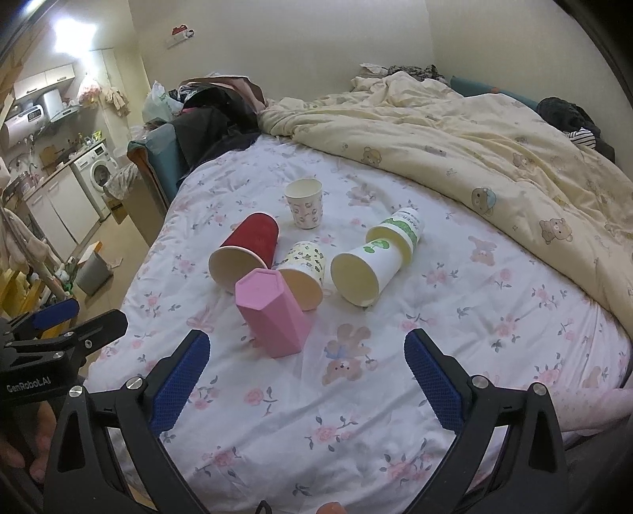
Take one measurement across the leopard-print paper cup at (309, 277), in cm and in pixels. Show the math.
True size ≈ 7.2 cm
Edge pixels: (290, 249), (322, 296)
Size in the image = sqrt((322 - 290)^2 + (296 - 249)^2) = 57 px
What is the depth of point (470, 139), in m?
0.501
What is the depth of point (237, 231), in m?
0.335
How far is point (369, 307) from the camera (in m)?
0.293
